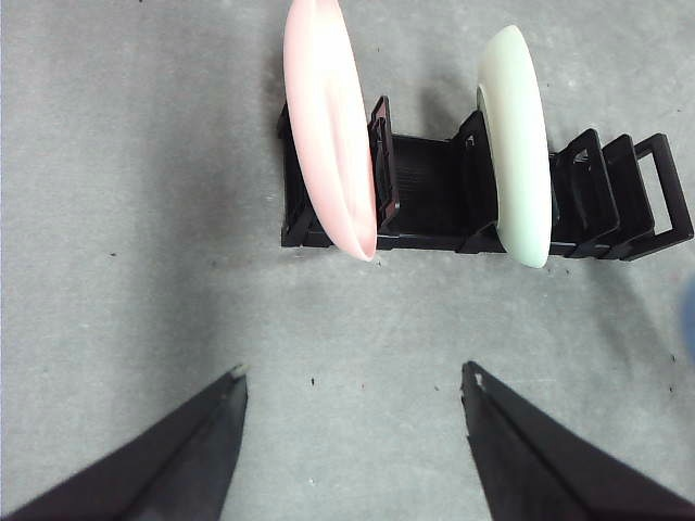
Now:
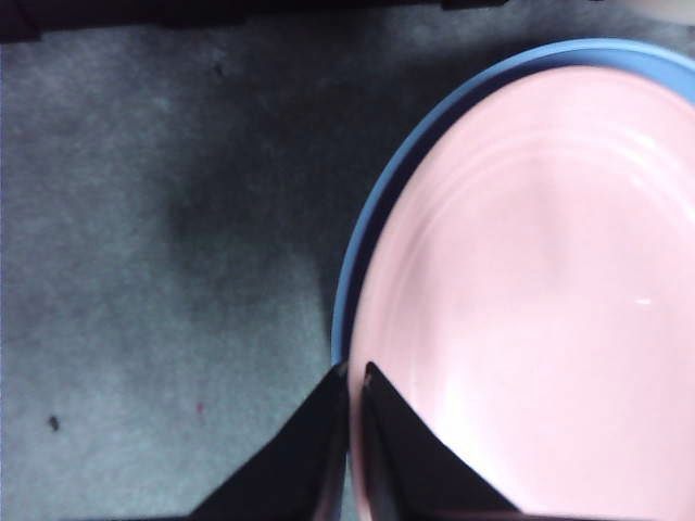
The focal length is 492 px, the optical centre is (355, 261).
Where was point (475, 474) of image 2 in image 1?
on the gripper
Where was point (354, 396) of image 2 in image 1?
on the gripper
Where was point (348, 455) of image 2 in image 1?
on the gripper
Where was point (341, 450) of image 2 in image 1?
on the gripper
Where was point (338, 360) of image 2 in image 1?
on the gripper
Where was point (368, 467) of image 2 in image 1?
on the gripper
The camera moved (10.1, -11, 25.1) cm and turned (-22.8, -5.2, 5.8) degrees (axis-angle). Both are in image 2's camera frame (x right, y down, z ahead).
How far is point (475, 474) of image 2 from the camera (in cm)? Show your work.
Same point in image 1: it moves with the camera, so can't triangulate
Estimated depth ≈ 7.6 cm
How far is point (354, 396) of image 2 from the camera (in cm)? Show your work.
Same point in image 1: it moves with the camera, so can't triangulate
Estimated depth ≈ 10.9 cm
